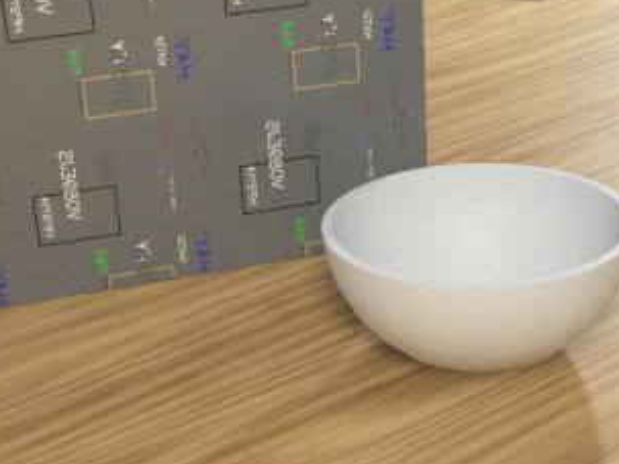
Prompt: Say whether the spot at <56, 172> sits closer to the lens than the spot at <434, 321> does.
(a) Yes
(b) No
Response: (b)

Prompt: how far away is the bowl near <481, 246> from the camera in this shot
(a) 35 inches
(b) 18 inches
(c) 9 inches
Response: (b)

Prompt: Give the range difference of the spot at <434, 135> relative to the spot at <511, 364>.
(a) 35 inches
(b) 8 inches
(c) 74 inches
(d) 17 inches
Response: (b)

